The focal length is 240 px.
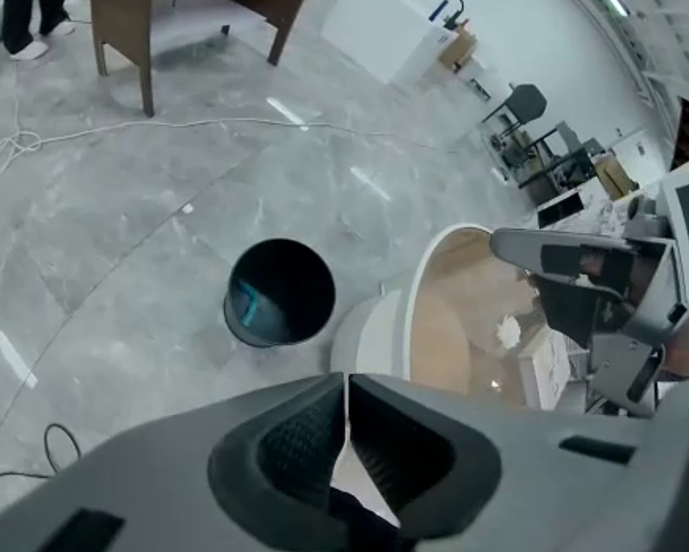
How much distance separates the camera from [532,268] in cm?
13.6

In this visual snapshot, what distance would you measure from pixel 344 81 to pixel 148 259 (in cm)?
142.4

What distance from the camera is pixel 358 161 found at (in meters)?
1.011

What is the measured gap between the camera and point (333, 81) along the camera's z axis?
1132 millimetres

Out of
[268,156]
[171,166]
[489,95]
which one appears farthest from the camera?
[489,95]

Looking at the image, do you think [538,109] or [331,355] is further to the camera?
[538,109]

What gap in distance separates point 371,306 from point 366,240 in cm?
36.3

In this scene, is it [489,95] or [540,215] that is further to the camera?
[489,95]

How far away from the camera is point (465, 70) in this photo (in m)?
2.768

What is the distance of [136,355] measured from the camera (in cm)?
45.9

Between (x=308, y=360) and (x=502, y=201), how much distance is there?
2.033 metres

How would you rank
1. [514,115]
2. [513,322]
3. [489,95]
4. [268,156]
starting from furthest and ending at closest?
[489,95]
[514,115]
[268,156]
[513,322]

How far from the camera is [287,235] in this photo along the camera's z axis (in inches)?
29.48

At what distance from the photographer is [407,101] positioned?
1.492 meters

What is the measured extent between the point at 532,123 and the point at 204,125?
197.31 inches

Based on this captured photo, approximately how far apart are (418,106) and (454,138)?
40.6 cm

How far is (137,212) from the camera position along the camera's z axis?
534 millimetres

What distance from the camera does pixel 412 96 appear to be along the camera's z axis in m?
1.575

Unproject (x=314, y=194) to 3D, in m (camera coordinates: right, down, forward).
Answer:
(-0.111, -0.300, 0.841)

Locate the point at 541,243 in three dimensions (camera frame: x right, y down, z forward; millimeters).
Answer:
(127, -19, 128)

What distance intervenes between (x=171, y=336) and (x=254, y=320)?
0.220 m

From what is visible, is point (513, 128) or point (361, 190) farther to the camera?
point (513, 128)

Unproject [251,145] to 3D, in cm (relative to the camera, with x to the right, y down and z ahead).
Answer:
(-34.3, -47.7, 76.7)
